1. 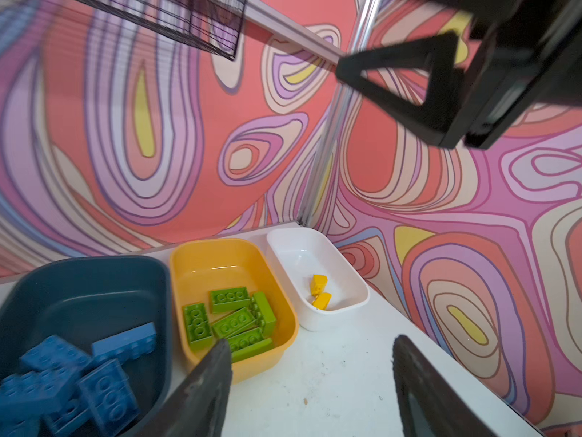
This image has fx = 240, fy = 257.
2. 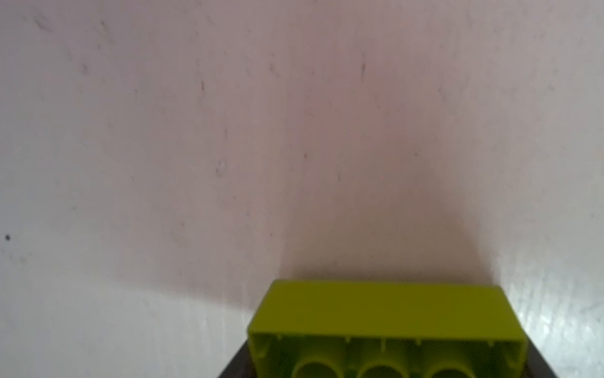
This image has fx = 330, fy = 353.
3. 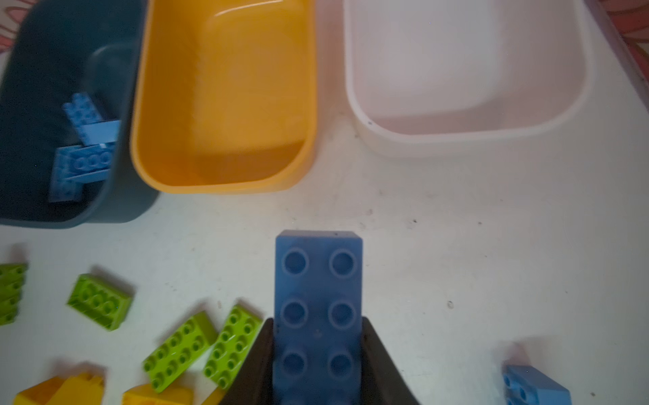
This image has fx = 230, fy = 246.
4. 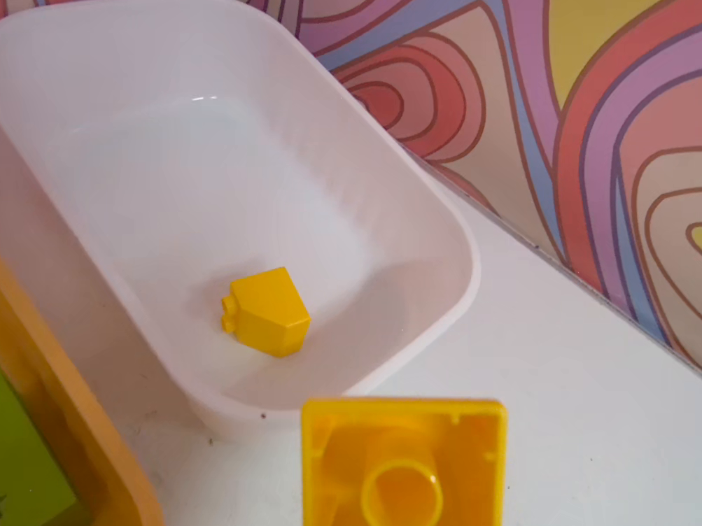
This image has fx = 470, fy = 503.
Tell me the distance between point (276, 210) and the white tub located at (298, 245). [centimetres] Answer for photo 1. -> ~16.4 cm.
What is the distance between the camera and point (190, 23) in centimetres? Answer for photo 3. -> ~26.4 cm.
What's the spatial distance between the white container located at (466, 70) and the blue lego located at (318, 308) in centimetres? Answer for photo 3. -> ~26.7 cm.
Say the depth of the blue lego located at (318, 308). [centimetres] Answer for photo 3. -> ~7.9 cm.
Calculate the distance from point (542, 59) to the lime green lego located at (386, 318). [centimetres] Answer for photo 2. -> ~7.0 cm.
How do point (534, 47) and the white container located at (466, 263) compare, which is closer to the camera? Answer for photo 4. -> The white container located at (466, 263).
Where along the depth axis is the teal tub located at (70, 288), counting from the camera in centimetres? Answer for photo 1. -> ~38.6 cm.
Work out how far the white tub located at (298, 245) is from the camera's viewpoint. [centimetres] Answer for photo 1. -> ~64.3 cm.
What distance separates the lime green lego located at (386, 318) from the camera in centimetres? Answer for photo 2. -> ~8.0 cm.
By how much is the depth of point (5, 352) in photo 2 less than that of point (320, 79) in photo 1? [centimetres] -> 48.6 cm.
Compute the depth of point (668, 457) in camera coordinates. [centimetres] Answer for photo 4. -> ~27.6 cm.
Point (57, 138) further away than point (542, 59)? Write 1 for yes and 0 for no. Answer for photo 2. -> 1
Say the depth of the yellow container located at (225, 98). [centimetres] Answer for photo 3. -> ~26.4 cm.
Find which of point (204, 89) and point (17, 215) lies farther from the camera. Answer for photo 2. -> Point (17, 215).
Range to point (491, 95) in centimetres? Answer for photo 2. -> ~7.5 cm.
